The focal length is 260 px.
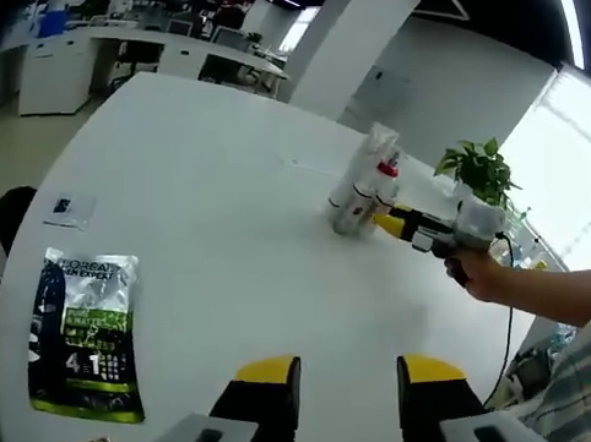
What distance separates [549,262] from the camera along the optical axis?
1.366 meters

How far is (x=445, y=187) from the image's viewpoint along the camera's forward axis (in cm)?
125.9

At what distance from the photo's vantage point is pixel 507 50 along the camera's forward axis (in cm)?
168.0

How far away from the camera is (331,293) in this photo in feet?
1.023

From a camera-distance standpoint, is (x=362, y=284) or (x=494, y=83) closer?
(x=362, y=284)

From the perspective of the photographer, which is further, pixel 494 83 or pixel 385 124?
pixel 385 124

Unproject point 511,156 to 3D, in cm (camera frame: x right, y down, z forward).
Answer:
(202.6, -68.9, 179.2)

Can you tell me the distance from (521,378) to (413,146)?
2.649m

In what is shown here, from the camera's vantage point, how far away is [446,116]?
2.372 metres

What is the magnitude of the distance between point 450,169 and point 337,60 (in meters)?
2.011

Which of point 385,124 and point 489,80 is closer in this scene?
point 489,80

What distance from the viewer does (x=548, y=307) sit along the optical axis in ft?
0.711

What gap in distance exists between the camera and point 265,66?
2.184 metres

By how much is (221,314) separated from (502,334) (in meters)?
0.545

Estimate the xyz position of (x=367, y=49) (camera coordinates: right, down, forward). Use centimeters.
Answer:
(68.0, -191.0, 232.2)

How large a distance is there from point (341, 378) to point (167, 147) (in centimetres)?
44.3

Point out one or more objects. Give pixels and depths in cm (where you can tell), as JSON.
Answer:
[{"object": "card", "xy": [70, 207]}, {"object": "desk", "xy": [223, 247], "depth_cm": 29.9}, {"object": "plant", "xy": [481, 172], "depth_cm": 87.3}]

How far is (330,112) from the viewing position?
283.7 centimetres
